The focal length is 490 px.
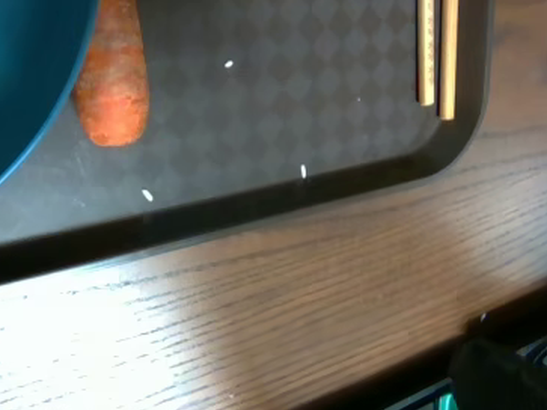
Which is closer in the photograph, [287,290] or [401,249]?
[287,290]

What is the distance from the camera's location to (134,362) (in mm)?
238

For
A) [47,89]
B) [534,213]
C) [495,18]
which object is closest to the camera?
[47,89]

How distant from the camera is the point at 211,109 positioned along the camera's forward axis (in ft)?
0.723

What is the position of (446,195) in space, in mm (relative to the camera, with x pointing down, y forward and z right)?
(-6, 318, 107)

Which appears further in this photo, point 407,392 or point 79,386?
point 407,392

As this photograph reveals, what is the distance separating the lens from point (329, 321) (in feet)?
0.969

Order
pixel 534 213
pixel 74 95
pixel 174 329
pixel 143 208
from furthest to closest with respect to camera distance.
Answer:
pixel 534 213
pixel 174 329
pixel 143 208
pixel 74 95

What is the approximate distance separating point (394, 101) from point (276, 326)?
5.47 inches

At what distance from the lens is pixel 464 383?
9.5 cm

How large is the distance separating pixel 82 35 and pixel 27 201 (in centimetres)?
8.3

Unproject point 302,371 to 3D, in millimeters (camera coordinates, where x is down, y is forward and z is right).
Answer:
(99, 295, 16)

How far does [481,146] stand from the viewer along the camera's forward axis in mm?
323

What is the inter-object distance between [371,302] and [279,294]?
68 millimetres

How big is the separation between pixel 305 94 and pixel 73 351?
165 millimetres

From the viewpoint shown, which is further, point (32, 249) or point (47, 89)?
point (32, 249)

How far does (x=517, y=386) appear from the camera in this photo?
0.080m

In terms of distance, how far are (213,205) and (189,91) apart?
55mm

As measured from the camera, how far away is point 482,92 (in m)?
0.283

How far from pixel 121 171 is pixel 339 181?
11.7 cm

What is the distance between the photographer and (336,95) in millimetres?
252

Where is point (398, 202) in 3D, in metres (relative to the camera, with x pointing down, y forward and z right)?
(-0.001, 0.299, 0.073)

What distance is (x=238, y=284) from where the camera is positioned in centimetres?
25.7
